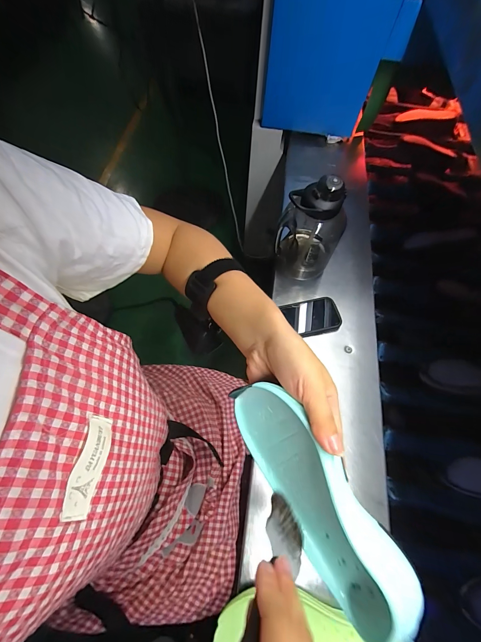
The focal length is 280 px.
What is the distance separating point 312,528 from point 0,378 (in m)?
0.26

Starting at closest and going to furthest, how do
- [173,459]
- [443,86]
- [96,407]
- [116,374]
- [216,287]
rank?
[96,407] < [116,374] < [216,287] < [173,459] < [443,86]

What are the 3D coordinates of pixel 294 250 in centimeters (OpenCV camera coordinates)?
(13.2, -17.1, 69.0)

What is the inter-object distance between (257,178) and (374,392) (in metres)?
0.97

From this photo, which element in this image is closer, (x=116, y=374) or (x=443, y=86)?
(x=116, y=374)

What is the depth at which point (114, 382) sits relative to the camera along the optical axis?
0.24 meters

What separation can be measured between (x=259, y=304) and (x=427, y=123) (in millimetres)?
1235

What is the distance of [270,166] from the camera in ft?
3.54

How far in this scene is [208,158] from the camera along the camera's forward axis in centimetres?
146.1

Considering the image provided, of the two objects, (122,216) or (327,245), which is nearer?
(122,216)

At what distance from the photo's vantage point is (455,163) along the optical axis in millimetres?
954

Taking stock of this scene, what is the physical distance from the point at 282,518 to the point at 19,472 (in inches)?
7.85

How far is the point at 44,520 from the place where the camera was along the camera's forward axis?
16.4 cm

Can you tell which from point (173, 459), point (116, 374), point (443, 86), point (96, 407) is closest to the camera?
point (96, 407)

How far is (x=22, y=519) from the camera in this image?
155mm

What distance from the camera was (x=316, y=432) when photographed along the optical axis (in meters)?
0.21

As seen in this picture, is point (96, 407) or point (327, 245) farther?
point (327, 245)

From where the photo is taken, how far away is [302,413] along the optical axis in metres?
0.22

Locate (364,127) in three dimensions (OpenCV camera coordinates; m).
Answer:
(0.429, -0.667, 1.002)

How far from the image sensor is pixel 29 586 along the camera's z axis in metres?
0.16

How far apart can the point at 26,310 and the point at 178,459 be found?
1.026ft

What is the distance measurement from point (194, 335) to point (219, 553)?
0.38 meters

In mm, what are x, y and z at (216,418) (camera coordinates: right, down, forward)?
(-44, 187, 535)
